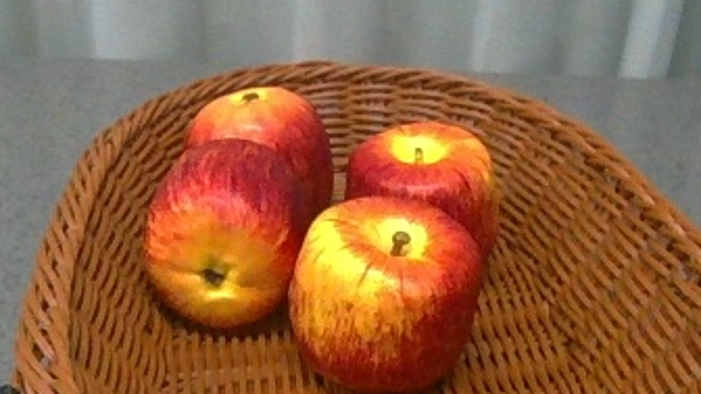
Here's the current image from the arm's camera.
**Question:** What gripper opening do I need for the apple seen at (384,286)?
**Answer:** 6.4 cm

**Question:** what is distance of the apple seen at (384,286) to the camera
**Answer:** 27.6 cm

